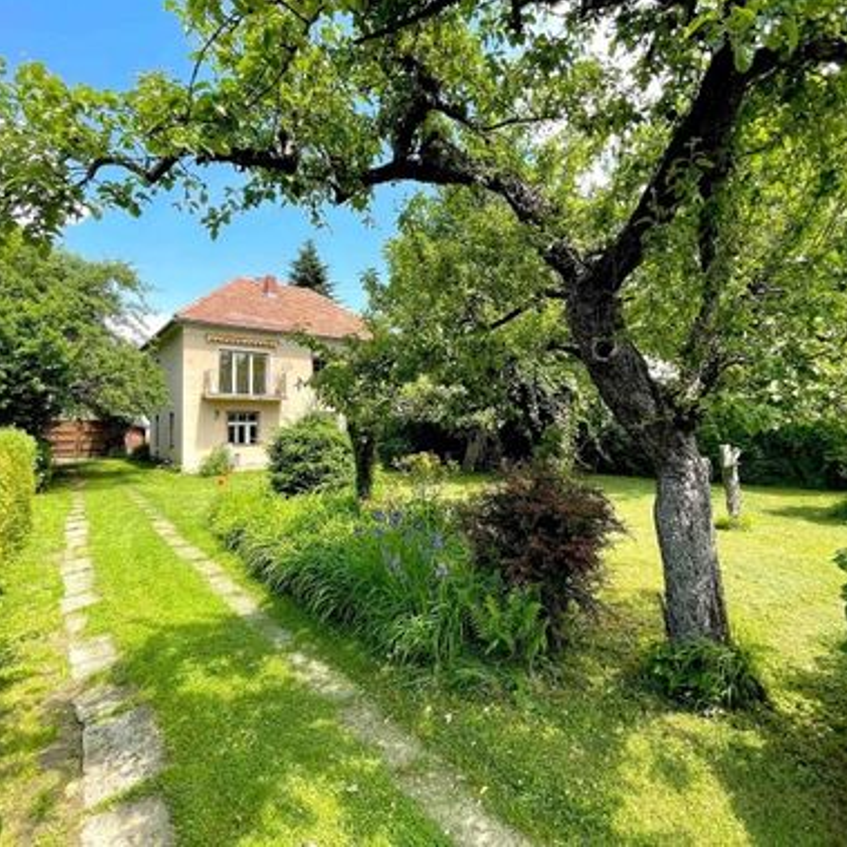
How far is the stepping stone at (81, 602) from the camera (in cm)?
574.6
